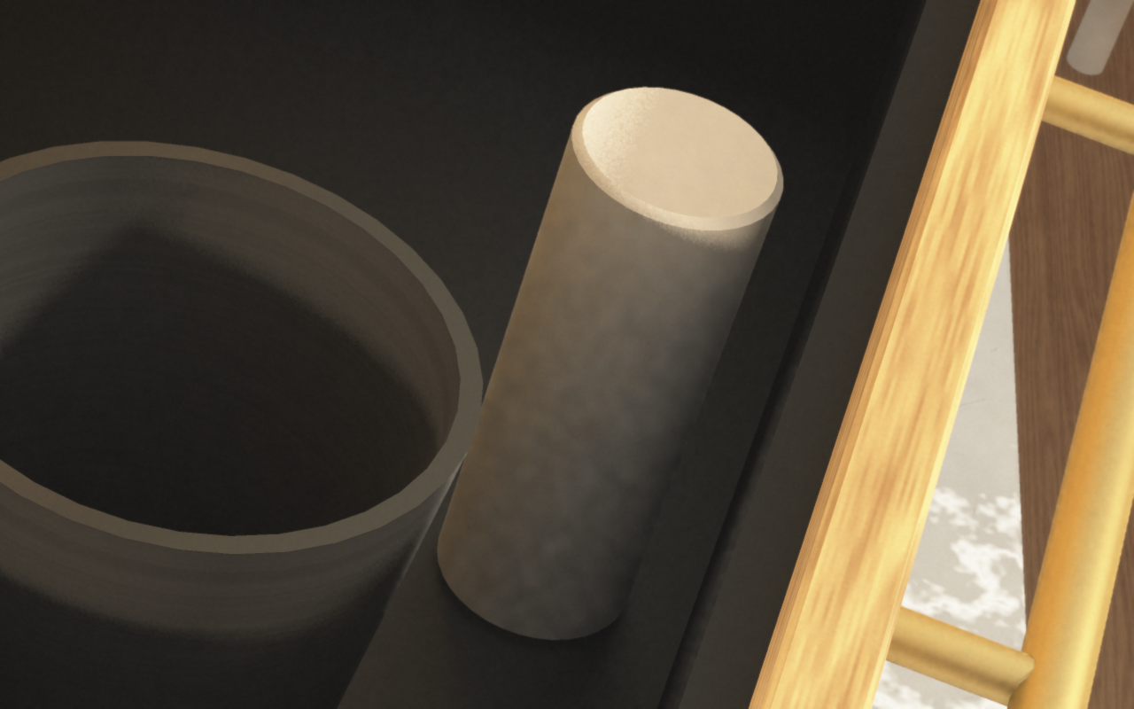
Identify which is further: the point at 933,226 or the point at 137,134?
the point at 137,134

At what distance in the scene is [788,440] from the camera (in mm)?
479

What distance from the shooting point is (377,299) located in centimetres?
48.8

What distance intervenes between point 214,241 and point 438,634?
0.340 ft

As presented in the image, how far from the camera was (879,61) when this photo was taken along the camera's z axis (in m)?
0.72

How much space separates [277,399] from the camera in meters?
0.50

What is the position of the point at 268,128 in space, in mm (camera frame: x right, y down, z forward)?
(-54, -41, 659)

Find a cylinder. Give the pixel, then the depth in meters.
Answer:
(607, 359), 0.539 meters

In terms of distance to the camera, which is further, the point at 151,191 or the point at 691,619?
the point at 691,619

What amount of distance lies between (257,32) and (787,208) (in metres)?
0.10

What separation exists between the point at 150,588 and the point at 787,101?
0.968 ft

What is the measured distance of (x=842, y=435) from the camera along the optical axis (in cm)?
46.9

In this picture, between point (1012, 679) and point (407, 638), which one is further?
point (407, 638)

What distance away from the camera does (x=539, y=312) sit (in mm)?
543

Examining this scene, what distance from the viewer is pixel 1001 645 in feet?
1.68

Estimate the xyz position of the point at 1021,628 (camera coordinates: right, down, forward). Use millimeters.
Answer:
(128, 77, 1022)

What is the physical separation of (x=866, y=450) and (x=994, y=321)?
686 millimetres

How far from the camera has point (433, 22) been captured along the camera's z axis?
0.70 meters
